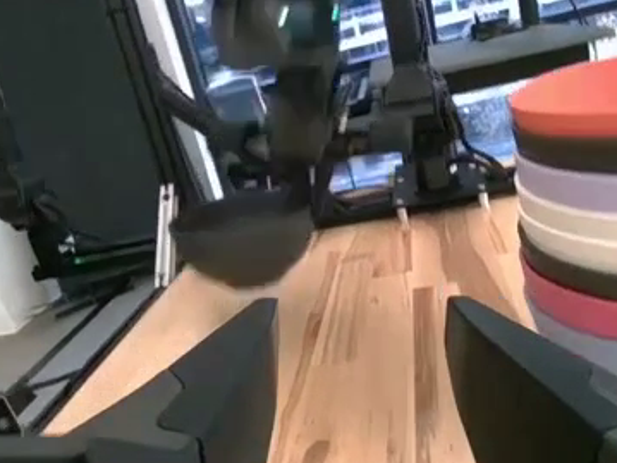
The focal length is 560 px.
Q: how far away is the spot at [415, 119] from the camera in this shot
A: 0.693 metres or so.
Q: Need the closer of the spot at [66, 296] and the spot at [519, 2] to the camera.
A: The spot at [519, 2] is closer to the camera.
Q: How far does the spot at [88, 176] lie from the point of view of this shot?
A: Depth: 3.081 metres.
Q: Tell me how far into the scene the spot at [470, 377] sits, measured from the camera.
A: Looks like 0.092 metres.
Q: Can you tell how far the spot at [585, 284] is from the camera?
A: It's 0.271 metres away.
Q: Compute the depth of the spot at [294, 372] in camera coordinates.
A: About 0.464 metres from the camera.
